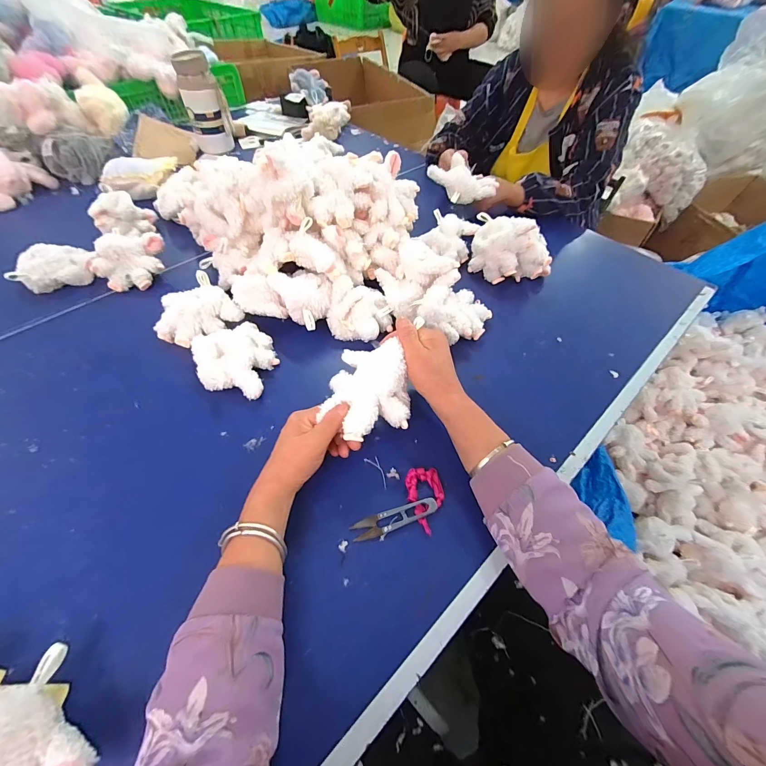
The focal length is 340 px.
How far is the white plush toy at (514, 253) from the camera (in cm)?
64.6
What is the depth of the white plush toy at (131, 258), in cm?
62.4
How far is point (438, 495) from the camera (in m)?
0.403
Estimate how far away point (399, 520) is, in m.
0.395
